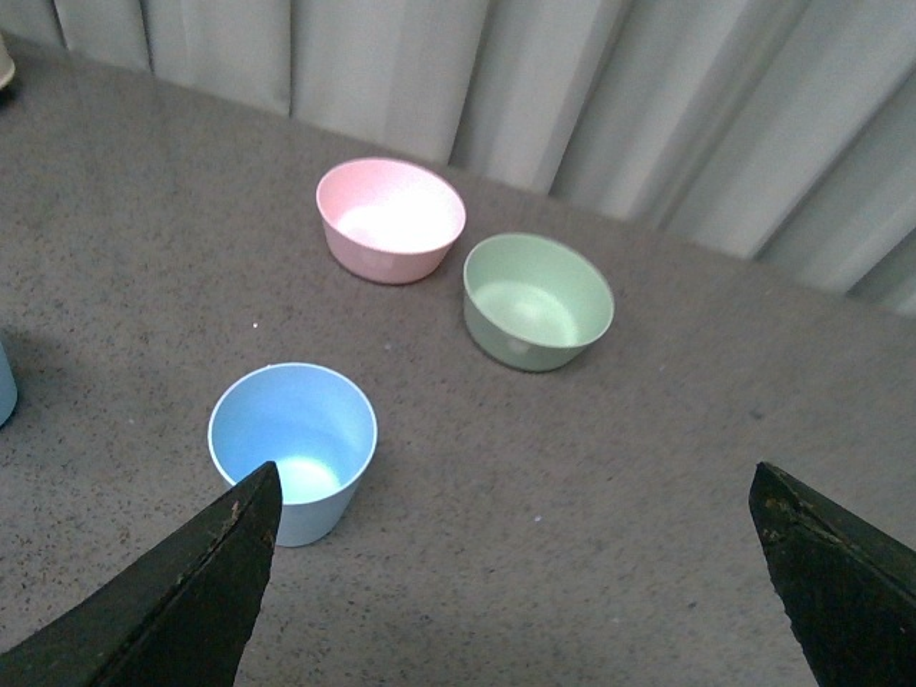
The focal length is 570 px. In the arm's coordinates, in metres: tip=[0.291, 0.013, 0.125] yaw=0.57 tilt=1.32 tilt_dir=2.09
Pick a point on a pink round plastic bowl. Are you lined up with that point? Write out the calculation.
Pink round plastic bowl: at (392, 215)
Going straight down, the gripper lands: below the picture
Gap right in the picture ~ -0.029 m
Gap up in the picture ~ 0.390 m
Picture right, in the arm's axes = (cos(yaw), sin(yaw)) = (cos(0.57), sin(0.57)) = (0.842, 0.540)
Picture up, in the arm's axes = (-sin(yaw), cos(yaw)) = (-0.540, 0.842)
Move = gap right * picture right + gap up * picture up = -0.029 * (0.842, 0.540) + 0.390 * (-0.540, 0.842) = (-0.235, 0.313) m
Target = tip + move = (0.291, 0.013) + (-0.235, 0.313) = (0.056, 0.326) m
Length of the move = sqrt((-0.235)**2 + 0.313**2) = 0.391 m
Lined up (within 0.02 m)? 0.391 >= 0.02, so no
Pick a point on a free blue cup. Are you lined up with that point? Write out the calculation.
Free blue cup: at (301, 415)
Going straight down, the gripper lands: below the picture
Gap right in the picture ~ -0.059 m
Gap up in the picture ~ 0.142 m
Picture right, in the arm's axes = (cos(yaw), sin(yaw)) = (cos(0.57), sin(0.57)) = (0.842, 0.540)
Picture up, in the arm's axes = (-sin(yaw), cos(yaw)) = (-0.540, 0.842)
Move = gap right * picture right + gap up * picture up = -0.059 * (0.842, 0.540) + 0.142 * (-0.540, 0.842) = (-0.126, 0.088) m
Target = tip + move = (0.291, 0.013) + (-0.126, 0.088) = (0.165, 0.101) m
Length of the move = sqrt((-0.126)**2 + 0.088**2) = 0.154 m
Lined up (within 0.02 m)? 0.154 >= 0.02, so no
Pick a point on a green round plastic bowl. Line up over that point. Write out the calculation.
Green round plastic bowl: at (538, 304)
Going straight down, the gripper lands: below the picture
Gap right in the picture ~ 0.103 m
Gap up in the picture ~ 0.315 m
Picture right, in the arm's axes = (cos(yaw), sin(yaw)) = (cos(0.57), sin(0.57)) = (0.842, 0.540)
Picture up, in the arm's axes = (-sin(yaw), cos(yaw)) = (-0.540, 0.842)
Move = gap right * picture right + gap up * picture up = 0.103 * (0.842, 0.540) + 0.315 * (-0.540, 0.842) = (-0.083, 0.321) m
Target = tip + move = (0.291, 0.013) + (-0.083, 0.321) = (0.208, 0.334) m
Length of the move = sqrt((-0.083)**2 + 0.321**2) = 0.332 m
Lined up before moving (within 0.02 m)? 0.332 >= 0.02, so no
